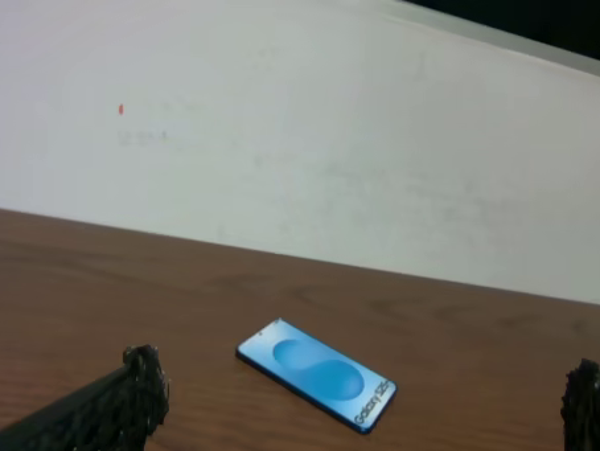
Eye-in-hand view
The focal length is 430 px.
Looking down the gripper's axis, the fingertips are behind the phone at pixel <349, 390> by 23.4 cm.
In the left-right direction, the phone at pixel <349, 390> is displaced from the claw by 1.2 cm to the left.
